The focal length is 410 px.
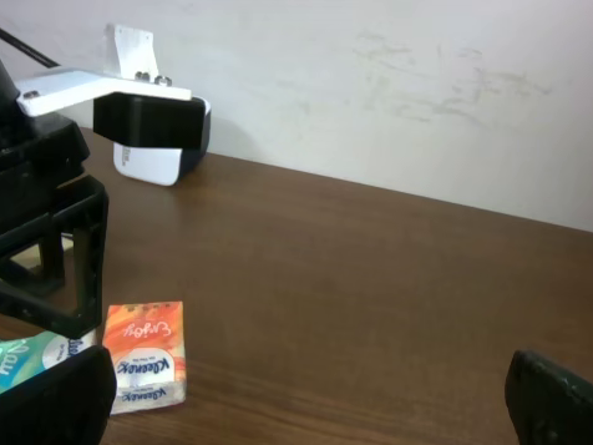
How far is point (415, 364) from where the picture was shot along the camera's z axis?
32.3cm

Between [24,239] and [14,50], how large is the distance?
2.044ft

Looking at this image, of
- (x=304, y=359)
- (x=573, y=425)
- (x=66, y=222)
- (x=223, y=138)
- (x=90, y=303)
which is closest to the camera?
(x=573, y=425)

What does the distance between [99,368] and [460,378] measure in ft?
0.985

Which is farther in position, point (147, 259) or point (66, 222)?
point (147, 259)

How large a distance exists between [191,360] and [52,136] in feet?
0.646

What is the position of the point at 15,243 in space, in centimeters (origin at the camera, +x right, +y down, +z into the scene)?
(-10.5, 0.8, 15.3)

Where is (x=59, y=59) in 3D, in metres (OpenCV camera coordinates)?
(-0.356, -0.246, 0.613)

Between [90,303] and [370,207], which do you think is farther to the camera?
[370,207]

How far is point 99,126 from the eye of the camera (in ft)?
0.653

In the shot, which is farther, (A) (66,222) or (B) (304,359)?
(B) (304,359)

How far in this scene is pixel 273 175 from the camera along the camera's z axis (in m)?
0.602

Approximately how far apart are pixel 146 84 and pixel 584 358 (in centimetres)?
41.5

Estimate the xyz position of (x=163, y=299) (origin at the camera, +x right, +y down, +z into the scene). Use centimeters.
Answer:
(-11.2, 6.5, 34.5)

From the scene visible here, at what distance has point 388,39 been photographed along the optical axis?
52.1 cm

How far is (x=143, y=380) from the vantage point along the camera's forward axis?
244 mm

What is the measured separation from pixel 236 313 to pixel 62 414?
26.9 centimetres

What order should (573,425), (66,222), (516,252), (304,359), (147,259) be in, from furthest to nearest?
(516,252) > (147,259) > (304,359) > (66,222) > (573,425)

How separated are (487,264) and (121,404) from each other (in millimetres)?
406

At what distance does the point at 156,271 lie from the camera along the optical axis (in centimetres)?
37.7

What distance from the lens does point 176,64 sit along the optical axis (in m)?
0.586

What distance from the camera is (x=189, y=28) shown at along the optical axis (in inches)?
22.03

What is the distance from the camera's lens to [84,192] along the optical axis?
16.5 centimetres
